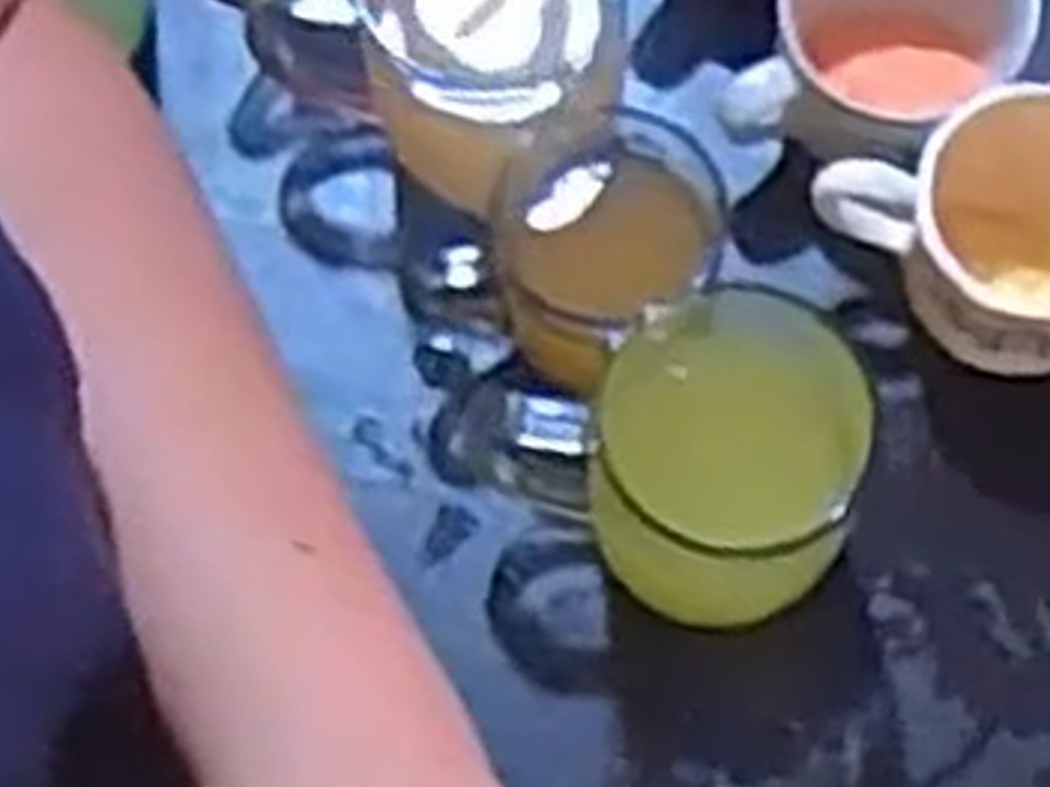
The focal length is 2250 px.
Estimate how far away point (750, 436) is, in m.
0.62
